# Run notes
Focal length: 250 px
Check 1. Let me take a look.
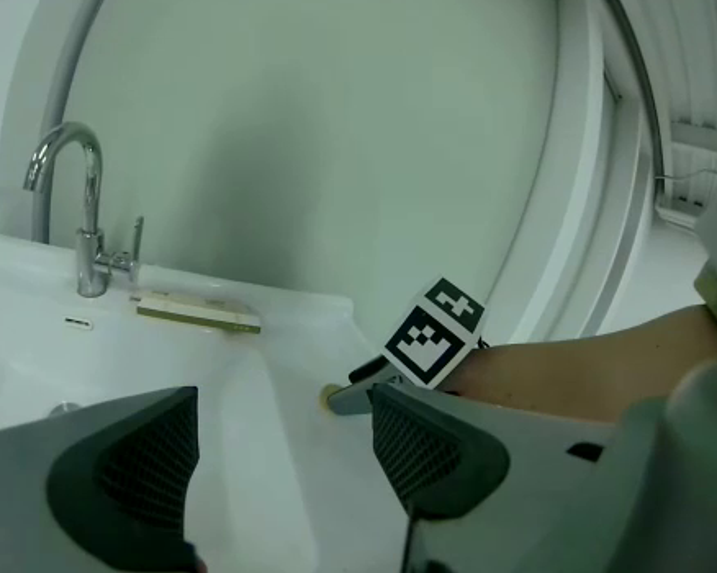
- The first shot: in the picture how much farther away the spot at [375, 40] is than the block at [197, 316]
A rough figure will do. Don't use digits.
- Eleven centimetres
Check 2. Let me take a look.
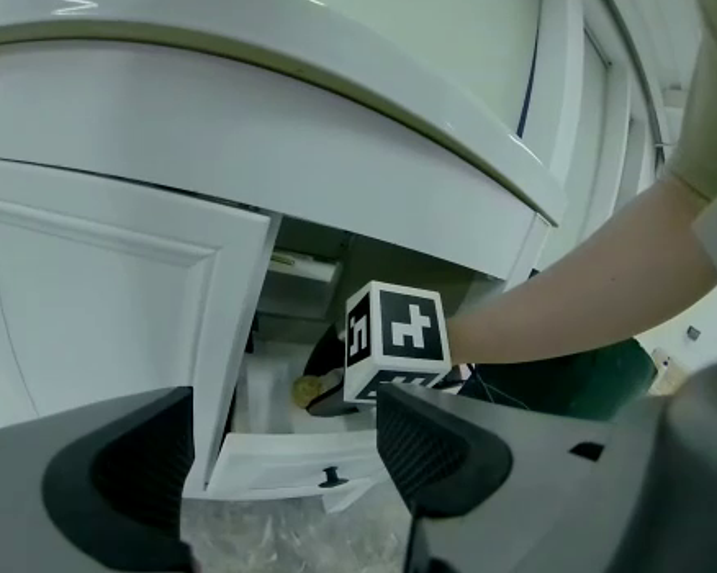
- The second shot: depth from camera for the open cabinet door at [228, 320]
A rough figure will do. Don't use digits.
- Seventeen centimetres
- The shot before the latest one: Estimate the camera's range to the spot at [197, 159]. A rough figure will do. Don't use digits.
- Thirty-nine centimetres
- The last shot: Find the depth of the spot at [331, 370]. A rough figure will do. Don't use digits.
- Thirty-two centimetres
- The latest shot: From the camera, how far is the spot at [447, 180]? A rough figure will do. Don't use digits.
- Nineteen centimetres
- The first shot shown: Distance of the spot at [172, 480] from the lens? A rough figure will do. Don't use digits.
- Six centimetres
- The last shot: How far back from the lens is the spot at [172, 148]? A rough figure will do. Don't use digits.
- Eleven centimetres
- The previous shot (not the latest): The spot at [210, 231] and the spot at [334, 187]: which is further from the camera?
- The spot at [334, 187]
